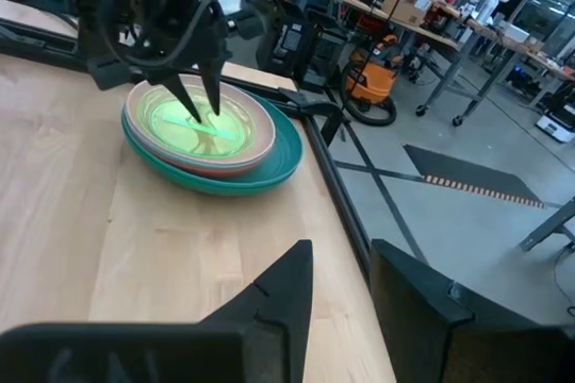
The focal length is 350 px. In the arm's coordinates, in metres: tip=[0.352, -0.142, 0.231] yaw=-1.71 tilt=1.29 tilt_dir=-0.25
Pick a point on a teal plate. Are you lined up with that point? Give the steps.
Teal plate: pixel (267, 171)
Spot straight below the gripper: below the picture
Gap right in the picture: about 0.011 m
Gap up in the picture: about 0.327 m
Picture right, in the arm's axes = (cos(yaw), sin(yaw)) = (cos(-1.71), sin(-1.71)) = (-0.139, -0.990)
Picture up, in the arm's axes = (-sin(yaw), cos(yaw)) = (0.990, -0.139)
Move = gap right * picture right + gap up * picture up = 0.011 * (-0.139, -0.990) + 0.327 * (0.990, -0.139) = (0.322, -0.056) m
Target = tip + move = (0.352, -0.142) + (0.322, -0.056) = (0.674, -0.198) m
Distance to move = sqrt(0.322^2 + (-0.056)^2) = 0.327 m
Lined up (within 0.02 m)? 0.327 >= 0.02, so no
